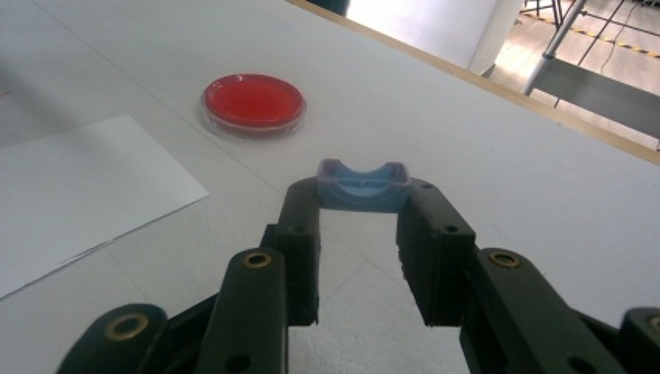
> Is the blue cap located at x=363, y=186 more distant from the camera than 12 centimetres? Reply YES or NO.
NO
> Need depth of the spot at pixel x=461, y=318 from the camera. I need it in centimetres. Roughly is fine. Use a full sentence.
The spot at pixel x=461, y=318 appears at a camera distance of 7 centimetres.
> If you measured straight from the spot at pixel x=461, y=318 to the blue cap located at x=363, y=186 with a ruler, what would you get (centimetres)? Roughly is fine. Use a full sentence.
The actual distance between the spot at pixel x=461, y=318 and the blue cap located at x=363, y=186 is close to 4 centimetres.
> How far apart are the spot at pixel x=427, y=94 and the spot at pixel x=525, y=56 in real space, point to point (centimetres)? Roughly is fine. Use a full sentence.
The distance separating the spot at pixel x=427, y=94 and the spot at pixel x=525, y=56 is roughly 292 centimetres.
> how far past the spot at pixel x=139, y=231 is the spot at pixel x=525, y=56, depth-wise
I need it in centimetres. Roughly is fine. Use a full sentence.
The depth of the spot at pixel x=525, y=56 minus the depth of the spot at pixel x=139, y=231 comes out to 252 centimetres.
> Give me the depth of the spot at pixel x=442, y=158. I need it in centimetres. Roughly is fine. Use a full sentence.
The scene depth at the spot at pixel x=442, y=158 is 27 centimetres.
> Which is nearer in depth, the spot at pixel x=536, y=242 or the spot at pixel x=27, y=204? Use a full sentence.
Comparing how far the spot at pixel x=536, y=242 and the spot at pixel x=27, y=204 are from the camera, the nearer is the spot at pixel x=27, y=204.
> Can you tell how far the spot at pixel x=427, y=94 is from the camera (centimetres)? Roughly is fine. Use a full sentence.
By my estimate, the spot at pixel x=427, y=94 is 35 centimetres from the camera.
